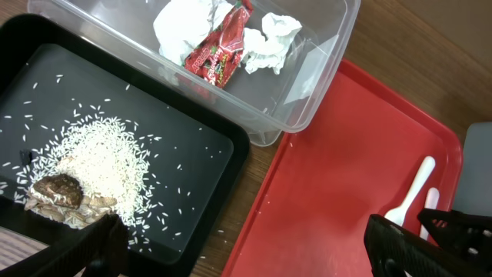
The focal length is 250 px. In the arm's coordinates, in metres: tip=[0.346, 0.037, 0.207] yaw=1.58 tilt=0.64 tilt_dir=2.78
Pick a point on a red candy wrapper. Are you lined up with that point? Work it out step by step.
Red candy wrapper: at (212, 61)
Spot straight below the gripper: (199, 189)
Error right in the image ~ 0.008 m
Error up in the image ~ 0.151 m
Image right, in the arm's axes = (cos(yaw), sin(yaw)) = (cos(1.58), sin(1.58)) = (-0.009, 1.000)
Image up, in the arm's axes = (-sin(yaw), cos(yaw)) = (-1.000, -0.009)
Move = error right * image right + error up * image up = 0.008 * (-0.009, 1.000) + 0.151 * (-1.000, -0.009) = (-0.151, 0.007) m
Target = tip + move = (0.346, 0.037) + (-0.151, 0.007) = (0.195, 0.044) m
Distance to move = sqrt((-0.151)**2 + 0.007**2) = 0.151 m
Lined up (within 0.02 m)? 0.151 >= 0.02, so no
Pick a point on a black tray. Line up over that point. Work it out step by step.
Black tray: at (204, 143)
Spot straight below the gripper: (199, 189)
Error right in the image ~ 0.004 m
Error up in the image ~ 0.056 m
Image right, in the arm's axes = (cos(yaw), sin(yaw)) = (cos(1.58), sin(1.58)) = (-0.009, 1.000)
Image up, in the arm's axes = (-sin(yaw), cos(yaw)) = (-1.000, -0.009)
Move = error right * image right + error up * image up = 0.004 * (-0.009, 1.000) + 0.056 * (-1.000, -0.009) = (-0.056, 0.003) m
Target = tip + move = (0.346, 0.037) + (-0.056, 0.003) = (0.290, 0.040) m
Distance to move = sqrt((-0.056)**2 + 0.003**2) = 0.056 m
Lined up before the move (within 0.02 m)? 0.056 >= 0.02, so no
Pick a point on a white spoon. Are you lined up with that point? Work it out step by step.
White spoon: at (395, 215)
Spot straight below the gripper: (199, 189)
Error right in the image ~ 0.282 m
Error up in the image ~ -0.040 m
Image right, in the arm's axes = (cos(yaw), sin(yaw)) = (cos(1.58), sin(1.58)) = (-0.009, 1.000)
Image up, in the arm's axes = (-sin(yaw), cos(yaw)) = (-1.000, -0.009)
Move = error right * image right + error up * image up = 0.282 * (-0.009, 1.000) + (-0.040) * (-1.000, -0.009) = (0.037, 0.282) m
Target = tip + move = (0.346, 0.037) + (0.037, 0.282) = (0.383, 0.319) m
Distance to move = sqrt(0.037**2 + 0.282**2) = 0.284 m
Lined up (within 0.02 m)? 0.284 >= 0.02, so no
